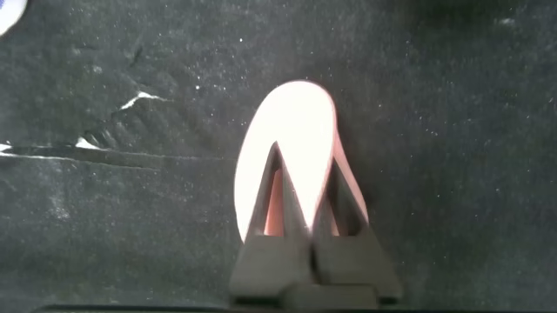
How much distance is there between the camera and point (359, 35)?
0.13m

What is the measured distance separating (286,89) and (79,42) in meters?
0.10

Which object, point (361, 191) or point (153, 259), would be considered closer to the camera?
point (361, 191)

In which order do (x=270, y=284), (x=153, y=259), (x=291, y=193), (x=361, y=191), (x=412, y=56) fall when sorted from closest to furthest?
(x=270, y=284) < (x=291, y=193) < (x=412, y=56) < (x=361, y=191) < (x=153, y=259)

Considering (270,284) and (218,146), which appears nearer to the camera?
(270,284)

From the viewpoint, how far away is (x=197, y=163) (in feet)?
0.49

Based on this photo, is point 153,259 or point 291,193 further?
point 153,259

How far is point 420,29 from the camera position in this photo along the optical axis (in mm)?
125

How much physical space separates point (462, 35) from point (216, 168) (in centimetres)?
13.2

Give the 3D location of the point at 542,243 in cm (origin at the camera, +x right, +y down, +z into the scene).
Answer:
(14.0, 4.4, 14.8)

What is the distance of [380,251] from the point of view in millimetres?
79

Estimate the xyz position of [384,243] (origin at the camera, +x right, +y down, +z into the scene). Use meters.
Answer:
(0.059, 0.046, 0.155)

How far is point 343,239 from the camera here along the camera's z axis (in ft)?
0.27

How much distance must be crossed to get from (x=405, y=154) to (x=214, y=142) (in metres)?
0.10

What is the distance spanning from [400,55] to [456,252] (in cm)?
11.0

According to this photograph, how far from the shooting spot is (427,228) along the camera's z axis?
0.15 metres

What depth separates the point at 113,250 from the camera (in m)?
0.17

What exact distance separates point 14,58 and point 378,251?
19.1 centimetres

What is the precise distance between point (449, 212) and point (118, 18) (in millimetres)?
192

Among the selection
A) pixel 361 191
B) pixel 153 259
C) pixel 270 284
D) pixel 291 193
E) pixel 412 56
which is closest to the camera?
pixel 270 284

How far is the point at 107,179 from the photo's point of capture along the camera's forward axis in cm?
15.8

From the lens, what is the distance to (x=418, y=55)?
12.8cm

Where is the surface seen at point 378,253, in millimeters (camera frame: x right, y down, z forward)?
(28, 26, 78)
